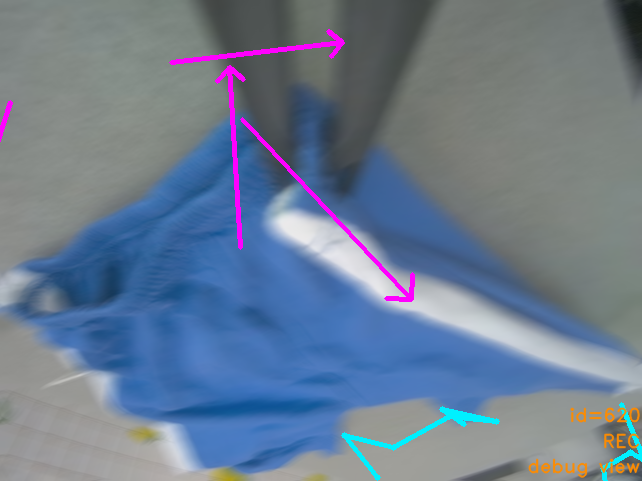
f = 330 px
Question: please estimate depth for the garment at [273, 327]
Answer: From the lens, the garment at [273, 327] is about 8 in away.

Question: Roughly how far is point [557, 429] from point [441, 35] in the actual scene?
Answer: distance from point [557, 429] to point [441, 35] is roughly 19 in

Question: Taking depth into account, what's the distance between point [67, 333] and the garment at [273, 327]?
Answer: distance from point [67, 333] to the garment at [273, 327] is roughly 4 in

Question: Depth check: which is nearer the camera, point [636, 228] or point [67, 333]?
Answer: Between point [636, 228] and point [67, 333], the lens is nearest to point [67, 333].

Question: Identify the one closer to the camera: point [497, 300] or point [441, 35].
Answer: For point [497, 300] versus point [441, 35], closer to the camera is point [441, 35].

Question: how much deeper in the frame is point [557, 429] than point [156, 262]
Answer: Compared with point [156, 262], point [557, 429] is farther from the lens by 10 in.

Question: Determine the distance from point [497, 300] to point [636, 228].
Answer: In the real scene, point [497, 300] and point [636, 228] are separated by 6 in, point to point.

